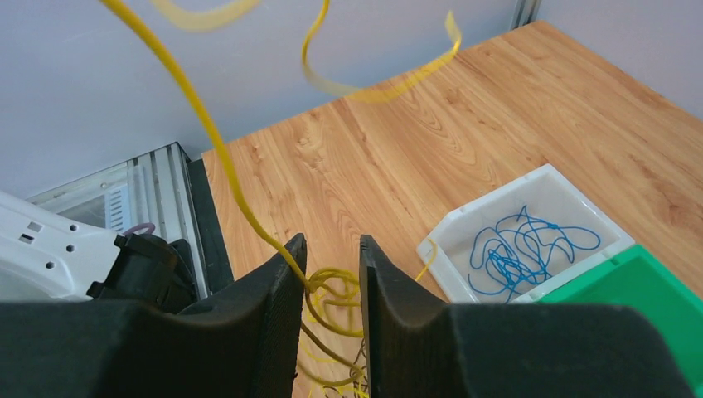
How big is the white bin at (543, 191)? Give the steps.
Actual size ≈ 18.5 cm
Edges: (441, 286), (589, 200)
Apparent size = √((589 − 441)² + (286 − 200)²) = 171 px
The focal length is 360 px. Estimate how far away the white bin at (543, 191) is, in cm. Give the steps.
Distance = focal length × actual size / apparent size = 360 × 18.5 / 171 = 38.9 cm
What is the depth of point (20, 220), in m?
0.279
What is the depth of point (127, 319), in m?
0.033
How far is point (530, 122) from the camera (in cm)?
55.9
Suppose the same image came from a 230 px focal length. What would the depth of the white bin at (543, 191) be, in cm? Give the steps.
Distance = focal length × actual size / apparent size = 230 × 18.5 / 171 = 24.9 cm
